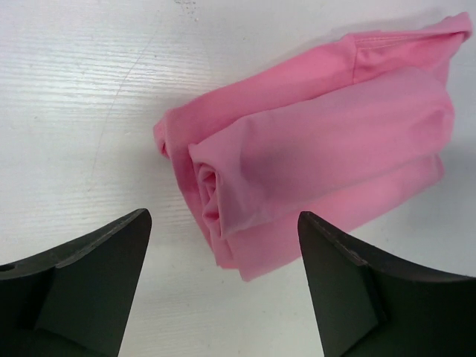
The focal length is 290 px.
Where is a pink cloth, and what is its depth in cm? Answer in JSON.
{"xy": [336, 133], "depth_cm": 20.0}
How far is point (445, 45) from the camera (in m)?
0.239
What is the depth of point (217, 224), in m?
0.201
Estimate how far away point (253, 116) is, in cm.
19.4
